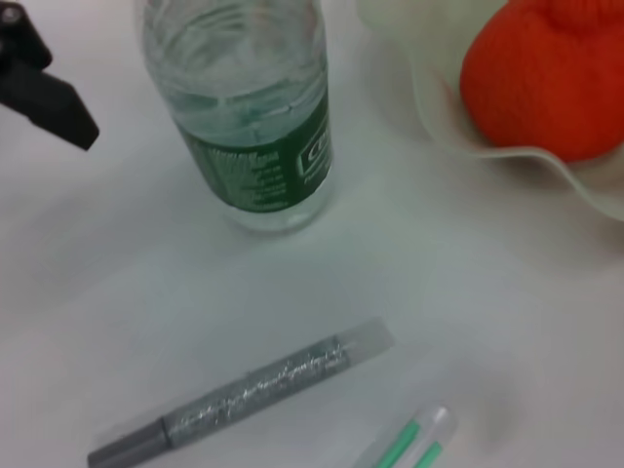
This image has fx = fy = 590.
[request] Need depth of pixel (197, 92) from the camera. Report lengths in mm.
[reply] 184 millimetres
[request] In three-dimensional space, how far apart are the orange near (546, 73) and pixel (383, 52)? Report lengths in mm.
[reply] 100 millimetres
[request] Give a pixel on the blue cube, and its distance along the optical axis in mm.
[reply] not in frame
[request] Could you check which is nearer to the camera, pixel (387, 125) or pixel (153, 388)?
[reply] pixel (153, 388)
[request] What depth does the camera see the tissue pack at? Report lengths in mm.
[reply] can't see any tissue pack
